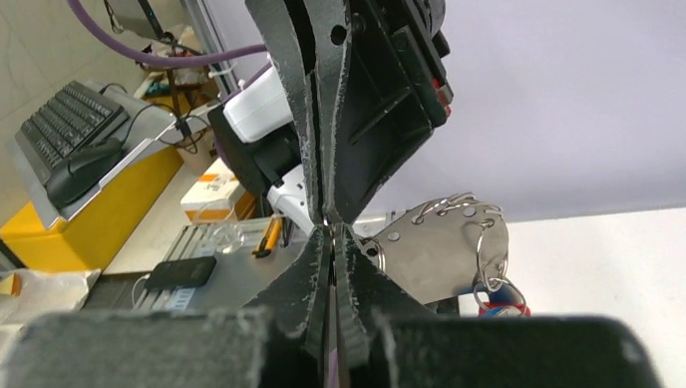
The distance between the lens and the point at 683,41 is 0.610 m.
The point at 137,303 and the point at 678,327 are 0.903 m apart.
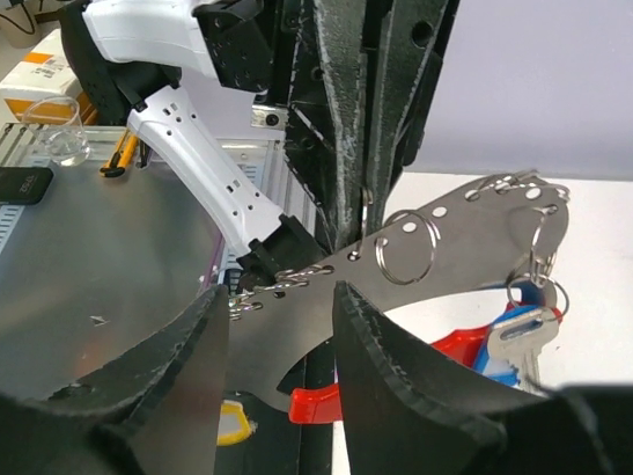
The distance between the lens and the point at 22,277 is 0.687 m.
The point at 269,352 and the point at 438,63 are 0.140 m apart.
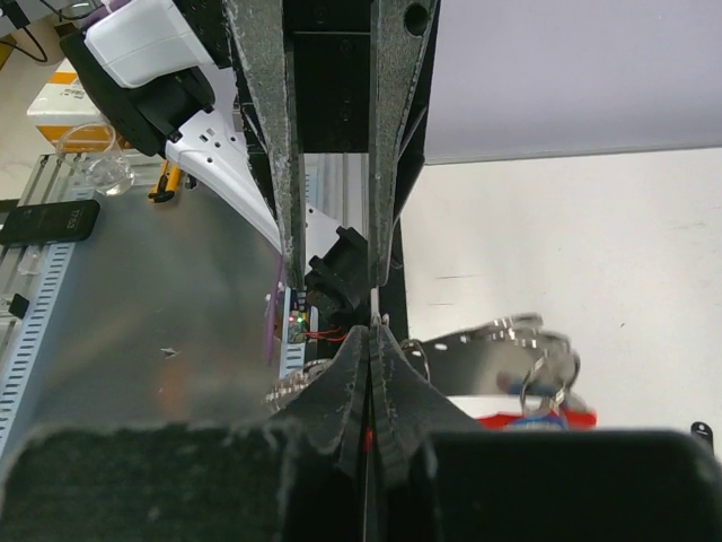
The distance between the lens and the point at 156,289 is 0.700 m.
The point at 156,289 and the point at 31,363 are 0.183 m apart.
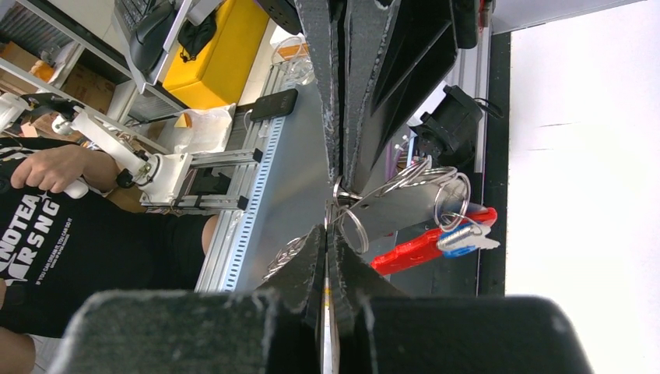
The distance between the lens and the point at 490,287 is 0.458 m.
The point at 49,333 and the point at 101,40 are 1.984 m apart.
